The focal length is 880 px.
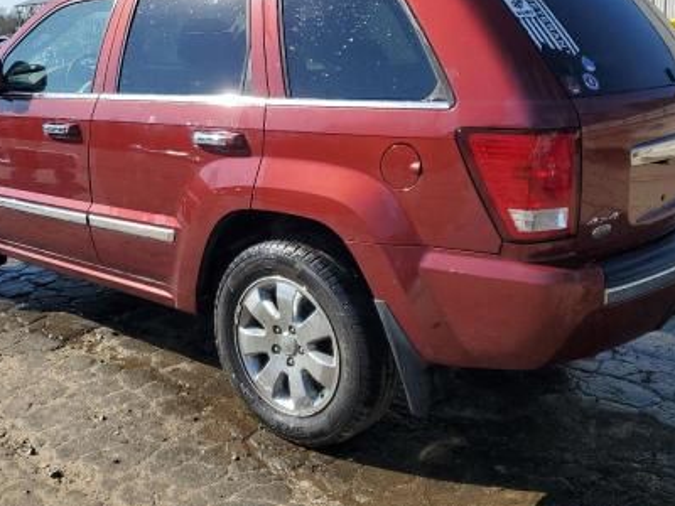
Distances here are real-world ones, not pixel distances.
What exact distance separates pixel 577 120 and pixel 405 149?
547 millimetres

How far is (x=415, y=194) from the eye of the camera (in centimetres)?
291

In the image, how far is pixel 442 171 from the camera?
9.34 ft

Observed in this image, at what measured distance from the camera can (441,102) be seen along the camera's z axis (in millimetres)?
2869

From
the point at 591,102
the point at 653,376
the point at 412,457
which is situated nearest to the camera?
the point at 591,102

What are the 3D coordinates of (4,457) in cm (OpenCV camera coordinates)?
(-129, 79, 337)

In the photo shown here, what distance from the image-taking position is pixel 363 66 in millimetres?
3111

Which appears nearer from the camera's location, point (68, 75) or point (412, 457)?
point (412, 457)

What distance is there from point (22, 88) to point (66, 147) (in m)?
0.57

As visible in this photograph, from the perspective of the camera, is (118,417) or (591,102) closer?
(591,102)

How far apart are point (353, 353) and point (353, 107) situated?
0.88m

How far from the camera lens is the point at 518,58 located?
281 centimetres

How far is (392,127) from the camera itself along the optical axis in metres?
2.94

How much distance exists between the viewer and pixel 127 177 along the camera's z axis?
3.85 m

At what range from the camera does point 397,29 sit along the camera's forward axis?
3048 millimetres

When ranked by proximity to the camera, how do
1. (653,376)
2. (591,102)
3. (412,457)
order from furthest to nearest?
(653,376), (412,457), (591,102)

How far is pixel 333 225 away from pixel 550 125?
2.66 ft

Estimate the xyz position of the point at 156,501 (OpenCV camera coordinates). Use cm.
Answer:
(-63, 87, 308)

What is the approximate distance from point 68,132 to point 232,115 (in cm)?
110

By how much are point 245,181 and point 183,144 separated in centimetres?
42

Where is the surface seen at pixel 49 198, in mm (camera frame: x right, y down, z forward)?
(-1438, -273, 4296)

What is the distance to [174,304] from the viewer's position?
152 inches

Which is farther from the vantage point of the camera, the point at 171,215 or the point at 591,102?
the point at 171,215
